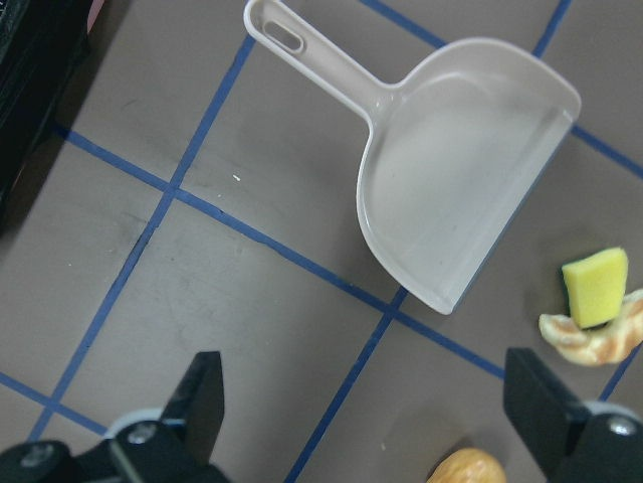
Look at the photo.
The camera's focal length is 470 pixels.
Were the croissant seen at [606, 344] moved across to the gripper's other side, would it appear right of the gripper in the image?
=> no
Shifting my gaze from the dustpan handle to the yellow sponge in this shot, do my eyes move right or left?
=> right
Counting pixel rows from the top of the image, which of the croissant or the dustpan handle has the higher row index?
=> the croissant
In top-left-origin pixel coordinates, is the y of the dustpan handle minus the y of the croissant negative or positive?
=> negative
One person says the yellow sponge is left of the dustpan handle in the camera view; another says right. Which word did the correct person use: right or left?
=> right
